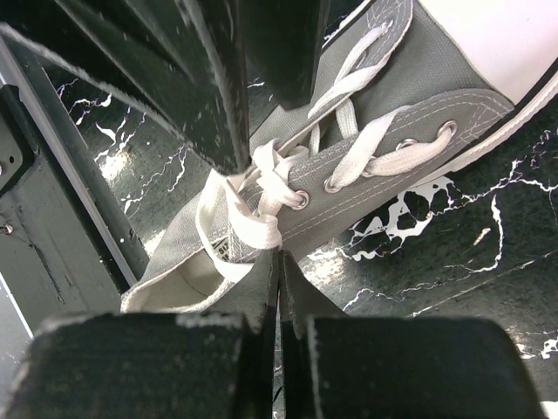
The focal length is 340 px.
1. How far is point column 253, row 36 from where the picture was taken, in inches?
4.4
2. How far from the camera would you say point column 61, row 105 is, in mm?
277
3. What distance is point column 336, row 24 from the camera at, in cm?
19.0
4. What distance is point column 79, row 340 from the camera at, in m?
0.033
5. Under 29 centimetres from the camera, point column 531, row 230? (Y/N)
Y
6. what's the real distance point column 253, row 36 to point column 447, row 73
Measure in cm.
7.7
